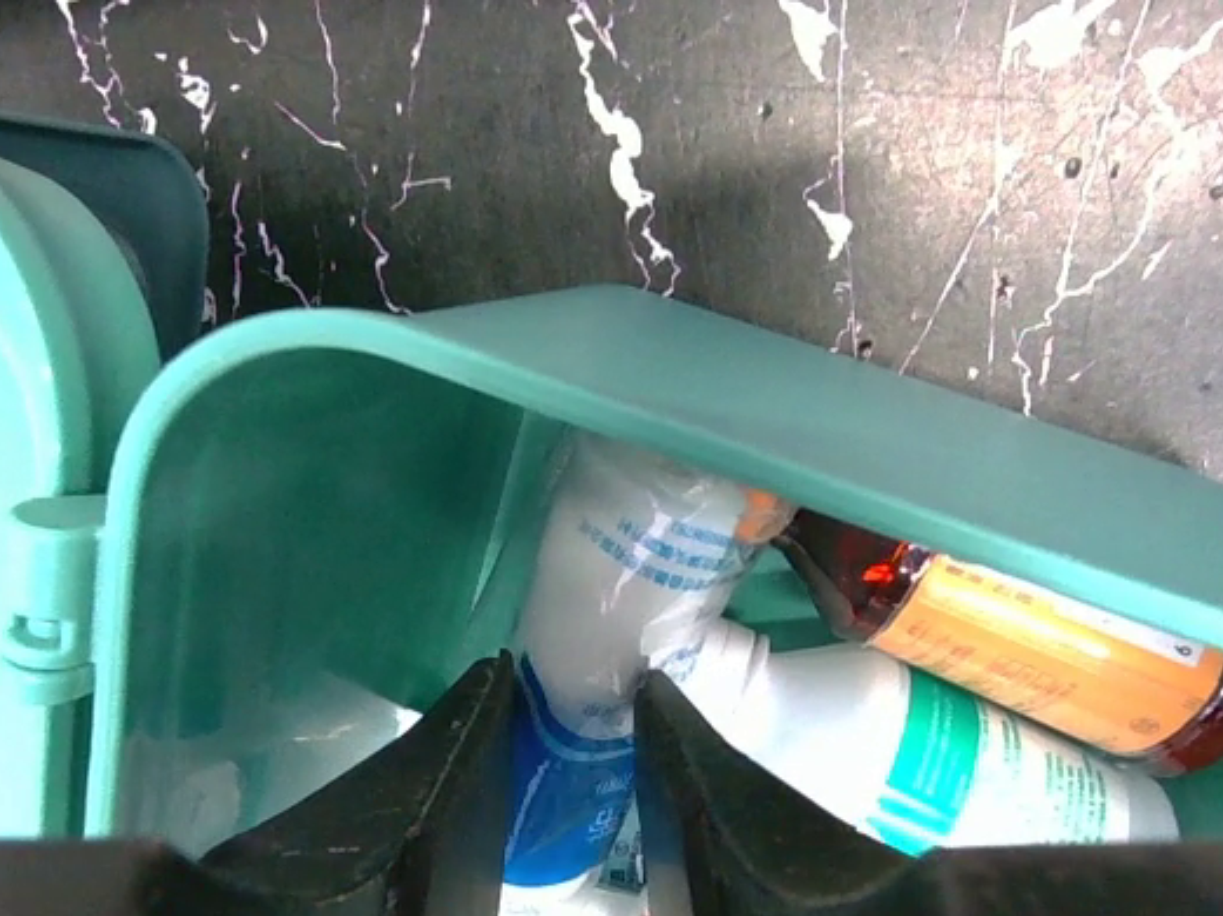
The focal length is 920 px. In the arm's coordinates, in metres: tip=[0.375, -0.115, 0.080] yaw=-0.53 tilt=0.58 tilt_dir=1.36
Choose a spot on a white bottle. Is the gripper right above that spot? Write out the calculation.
White bottle: pixel (909, 757)
Spot straight below the gripper: (570, 687)
Offset right in the picture ≈ 0.056 m
Offset up in the picture ≈ -0.015 m
Picture right, in the arm's axes = (cos(yaw), sin(yaw)) = (cos(-0.53), sin(-0.53)) = (0.863, -0.506)
Picture up, in the arm's axes = (-sin(yaw), cos(yaw)) = (0.506, 0.863)
Move = offset right × picture right + offset up × picture up = 0.056 × (0.863, -0.506) + (-0.015) × (0.506, 0.863) = (0.041, -0.041) m
Target = tip + move = (0.375, -0.115) + (0.041, -0.041) = (0.416, -0.156) m
Length of the move = √(0.041² + (-0.041)²) = 0.058 m
Lined up (within 0.02 m)? 0.058 ≥ 0.02, so no
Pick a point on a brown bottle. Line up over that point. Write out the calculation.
Brown bottle: pixel (1158, 698)
Spot straight below the gripper: (570, 687)
Offset right in the picture ≈ 0.091 m
Offset up in the picture ≈ 0.000 m
Picture right, in the arm's axes = (cos(yaw), sin(yaw)) = (cos(-0.53), sin(-0.53)) = (0.863, -0.506)
Picture up, in the arm's axes = (-sin(yaw), cos(yaw)) = (0.506, 0.863)
Move = offset right × picture right + offset up × picture up = 0.091 × (0.863, -0.506) + 0.000 × (0.506, 0.863) = (0.079, -0.046) m
Target = tip + move = (0.375, -0.115) + (0.079, -0.046) = (0.454, -0.161) m
Length of the move = √(0.079² + (-0.046)²) = 0.091 m
Already lined up (within 0.02 m)? 0.091 ≥ 0.02, so no
